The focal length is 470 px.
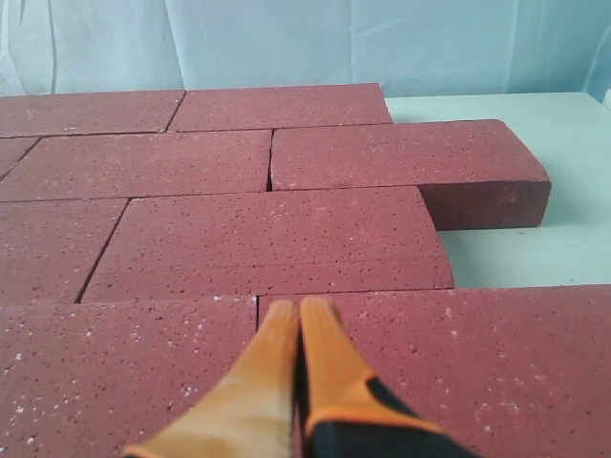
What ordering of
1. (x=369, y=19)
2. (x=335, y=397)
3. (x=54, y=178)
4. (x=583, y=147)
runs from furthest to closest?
(x=369, y=19)
(x=583, y=147)
(x=54, y=178)
(x=335, y=397)

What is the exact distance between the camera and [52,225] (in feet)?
1.190

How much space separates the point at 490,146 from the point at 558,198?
87mm

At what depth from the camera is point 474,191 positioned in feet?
1.296

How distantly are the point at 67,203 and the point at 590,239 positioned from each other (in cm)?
43.7

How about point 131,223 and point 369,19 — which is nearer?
point 131,223

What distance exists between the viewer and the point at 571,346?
0.256 metres

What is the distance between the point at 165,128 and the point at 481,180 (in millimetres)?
316

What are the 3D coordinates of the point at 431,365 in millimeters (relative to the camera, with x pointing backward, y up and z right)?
(-249, -83, 67)

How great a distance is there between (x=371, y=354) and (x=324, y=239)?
10.2 centimetres

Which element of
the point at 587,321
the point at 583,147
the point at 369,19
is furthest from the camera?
the point at 369,19

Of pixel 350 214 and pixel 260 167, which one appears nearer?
pixel 350 214

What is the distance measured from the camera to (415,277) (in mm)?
302

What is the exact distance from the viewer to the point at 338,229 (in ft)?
1.131

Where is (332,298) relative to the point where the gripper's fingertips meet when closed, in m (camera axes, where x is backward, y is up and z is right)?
(-0.169, -0.023, 0.018)

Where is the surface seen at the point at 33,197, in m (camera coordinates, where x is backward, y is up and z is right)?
(-0.396, 0.010, -0.225)

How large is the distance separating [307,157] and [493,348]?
0.782ft

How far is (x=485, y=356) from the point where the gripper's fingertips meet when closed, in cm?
17.1

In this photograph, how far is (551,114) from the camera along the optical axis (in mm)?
603

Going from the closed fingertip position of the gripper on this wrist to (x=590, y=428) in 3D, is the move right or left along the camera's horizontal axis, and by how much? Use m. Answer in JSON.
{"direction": "right", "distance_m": 0.133}

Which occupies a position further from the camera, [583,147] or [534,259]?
[583,147]

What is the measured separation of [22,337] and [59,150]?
9.57 inches

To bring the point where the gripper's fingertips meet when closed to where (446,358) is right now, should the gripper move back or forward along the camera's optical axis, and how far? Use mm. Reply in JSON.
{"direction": "forward", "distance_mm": 132}

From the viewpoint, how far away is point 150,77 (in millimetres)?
679

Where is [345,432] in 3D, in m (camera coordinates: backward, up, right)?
(-0.064, -0.030, 0.006)

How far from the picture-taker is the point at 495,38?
2.050ft

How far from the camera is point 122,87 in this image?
2.262ft
